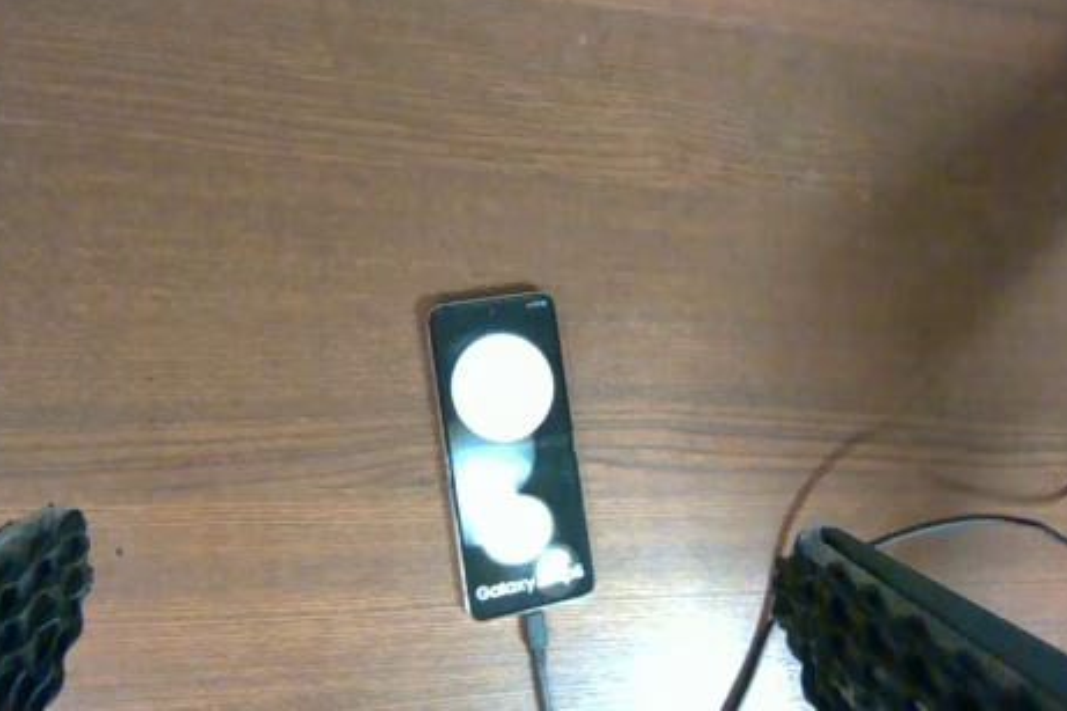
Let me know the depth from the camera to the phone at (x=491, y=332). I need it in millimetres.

403 millimetres.

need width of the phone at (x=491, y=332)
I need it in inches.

2.7 inches.

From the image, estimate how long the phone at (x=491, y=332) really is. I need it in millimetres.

166 millimetres.

